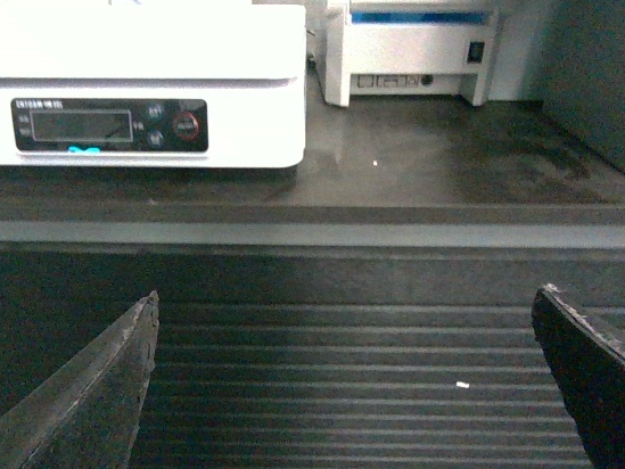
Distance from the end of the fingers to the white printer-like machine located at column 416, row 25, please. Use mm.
407

